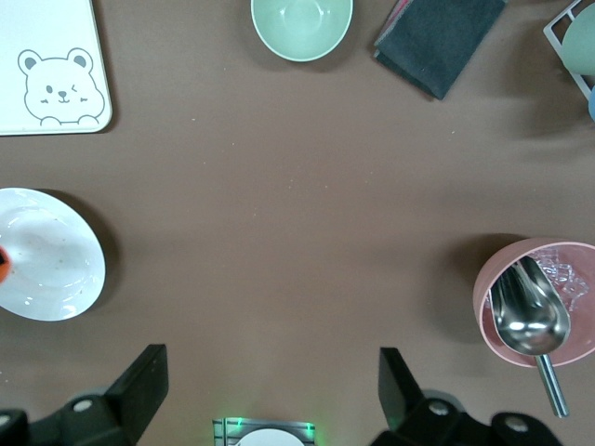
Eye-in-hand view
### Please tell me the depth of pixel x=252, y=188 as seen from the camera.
545 millimeters

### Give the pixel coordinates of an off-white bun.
The camera can't see the off-white bun from here.

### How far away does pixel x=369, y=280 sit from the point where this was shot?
588 millimeters

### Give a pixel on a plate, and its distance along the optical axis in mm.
x=52, y=256, 582 millimeters

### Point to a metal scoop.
x=534, y=307

